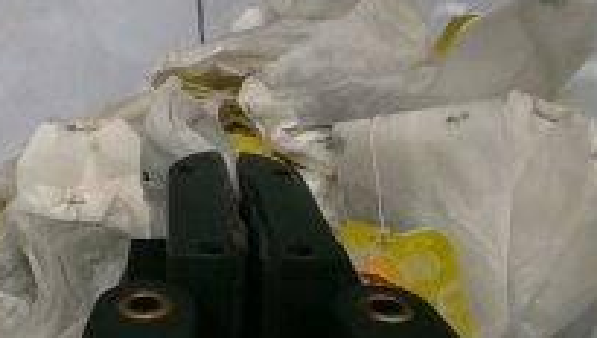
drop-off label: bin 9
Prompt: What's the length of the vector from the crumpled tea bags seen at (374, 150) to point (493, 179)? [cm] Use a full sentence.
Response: The crumpled tea bags seen at (374, 150) and point (493, 179) sit about 2.7 cm from each other.

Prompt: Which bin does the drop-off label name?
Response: Bin 9

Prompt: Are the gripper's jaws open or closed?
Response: The gripper's jaws are nearly closed, with just a narrow gap between them.

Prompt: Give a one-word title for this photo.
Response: Teabags

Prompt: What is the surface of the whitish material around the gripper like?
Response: Wrinkled and papery

